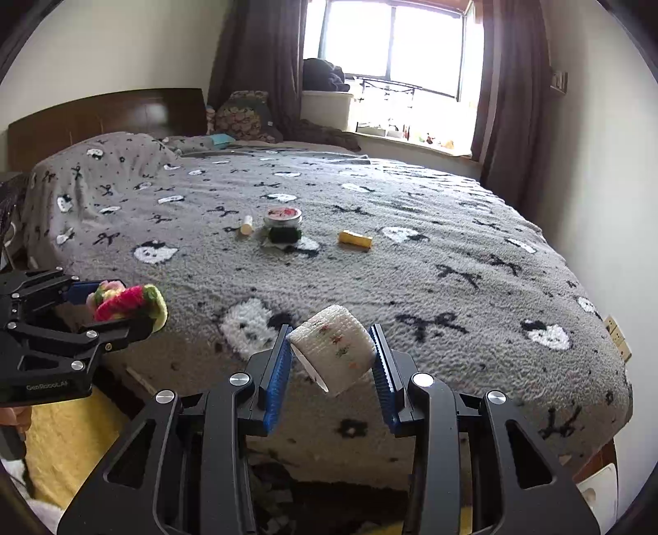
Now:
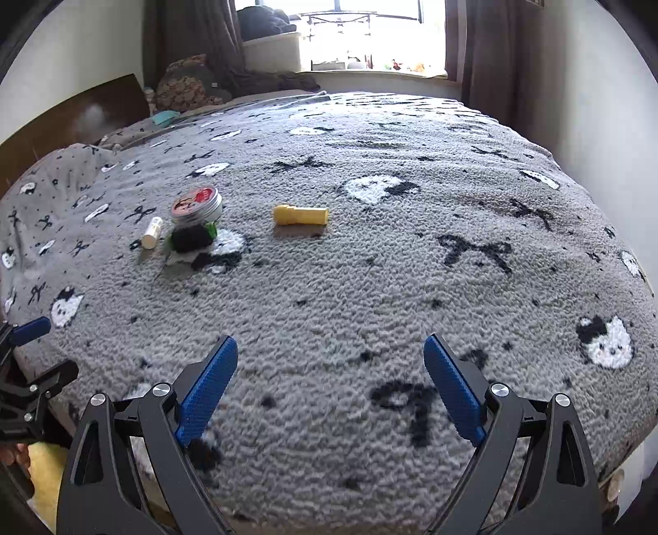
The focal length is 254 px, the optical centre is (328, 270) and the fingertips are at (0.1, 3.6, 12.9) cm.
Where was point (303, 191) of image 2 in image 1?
[355, 227]
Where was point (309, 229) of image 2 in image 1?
[360, 247]
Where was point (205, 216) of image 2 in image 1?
[291, 225]
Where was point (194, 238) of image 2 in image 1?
[288, 235]
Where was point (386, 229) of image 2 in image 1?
[406, 256]
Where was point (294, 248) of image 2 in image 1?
[351, 255]
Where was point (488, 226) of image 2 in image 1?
[469, 265]
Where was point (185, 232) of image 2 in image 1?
[282, 230]
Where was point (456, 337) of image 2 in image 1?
[439, 305]
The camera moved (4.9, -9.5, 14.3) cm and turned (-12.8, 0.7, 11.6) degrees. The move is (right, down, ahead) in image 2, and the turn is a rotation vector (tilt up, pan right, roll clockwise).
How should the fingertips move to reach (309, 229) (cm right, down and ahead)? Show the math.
Match in image 1: (360, 247)
Lens distortion: small
Without the rotation = (360, 247) rotated by (12.8, -0.7, -11.6) degrees = (347, 182)
Parallax in y = 182 - 229 = -47 px
Pixels from centre = 182 - 270 = -88 px
Depth = (focal length * move down - pixels from centre * move ahead) / parallax = (254 * (-9.5) - (-88) * 14.3) / (-47) = (-2413 - (-1258.4)) / (-47) = -1154.6 / (-47) = 24.6 cm
Right of the camera = (x - centre x) * depth / focal length = (309 - 328) * 24.6 / 254 = -1.8 cm
Down from the camera = (y - centre y) * depth / focal length = (229 - 270) * 24.6 / 254 = -4.0 cm
From the fingertips = (right, down, depth) - fingertips = (-1.8, -4.0, 24.6) - (0.1, 3.6, 12.9) = (-1.9, -7.6, 11.7) cm
Is that point where the fingertips would close? no
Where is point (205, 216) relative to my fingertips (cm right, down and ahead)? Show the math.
Match in image 1: (291, 225)
Lens distortion: too large to triangulate
Depth ~ 26.3 cm
Right of the camera ~ -14.2 cm
Down from the camera ~ -6.2 cm
From the fingertips = (right, down, depth) - fingertips = (-14.2, -6.2, 26.3) - (0.1, 3.6, 12.9) = (-14.3, -9.8, 13.4) cm
Is that point where the fingertips would close? no
